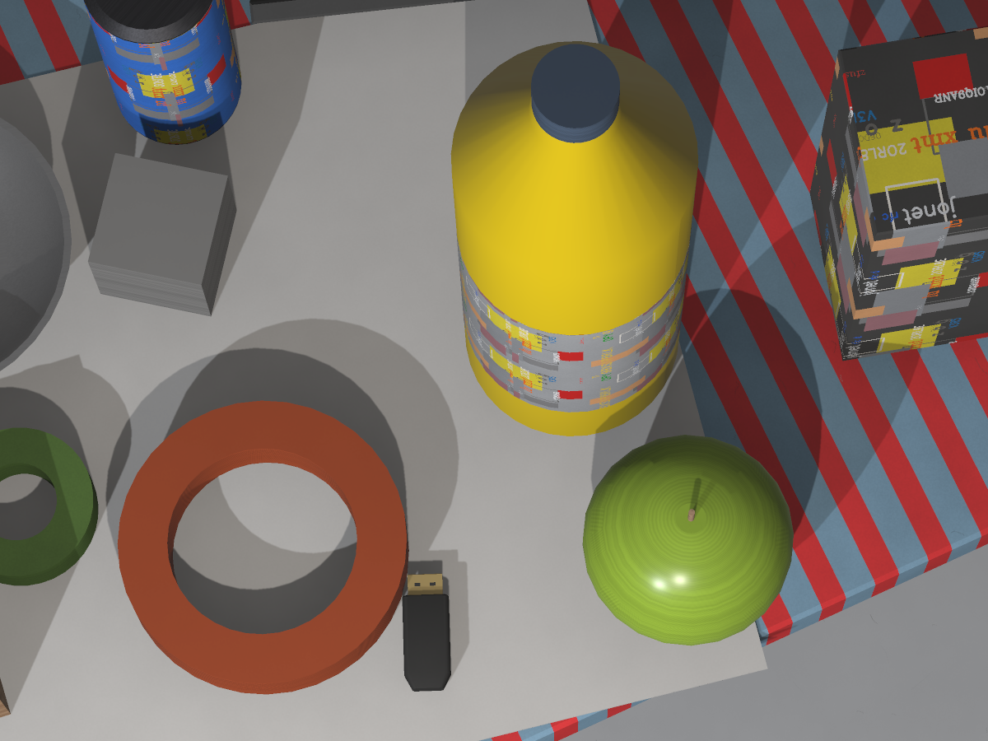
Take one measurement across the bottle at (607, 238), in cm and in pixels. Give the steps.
True size ≈ 8.5 cm
Edge pixels: (457, 238), (689, 238)
Apparent size = 689 − 457 = 232 px
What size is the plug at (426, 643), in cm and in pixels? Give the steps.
True size ≈ 4.7 cm
Edge pixels: (424, 574), (428, 690)
Apparent size = √((428 − 424)² + (690 − 574)²) = 116 px
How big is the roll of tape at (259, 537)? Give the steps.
True size ≈ 11.8 cm
Edge pixels: (201, 416), (327, 678)
Apparent size = √((327 − 201)² + (678 − 416)²) = 291 px
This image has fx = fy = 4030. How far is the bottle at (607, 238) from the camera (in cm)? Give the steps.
Distance = focal length × true size / apparent size = 4030 × 8.5 / 232 = 147.7 cm
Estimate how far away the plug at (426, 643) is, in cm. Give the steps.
Distance = focal length × true size / apparent size = 4030 × 4.7 / 116 = 163.3 cm
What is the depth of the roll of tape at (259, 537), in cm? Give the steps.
Distance = focal length × true size / apparent size = 4030 × 11.8 / 291 = 163.4 cm
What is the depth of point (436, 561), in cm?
163.4
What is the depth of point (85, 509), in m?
1.623
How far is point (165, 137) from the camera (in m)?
1.669
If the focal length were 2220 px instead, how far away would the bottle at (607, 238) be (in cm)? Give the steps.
Distance = focal length × true size / apparent size = 2220 × 8.5 / 232 = 81.3 cm
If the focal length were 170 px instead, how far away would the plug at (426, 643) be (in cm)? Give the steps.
Distance = focal length × true size / apparent size = 170 × 4.7 / 116 = 6.9 cm
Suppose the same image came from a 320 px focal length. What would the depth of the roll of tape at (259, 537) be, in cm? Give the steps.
Distance = focal length × true size / apparent size = 320 × 11.8 / 291 = 13.0 cm
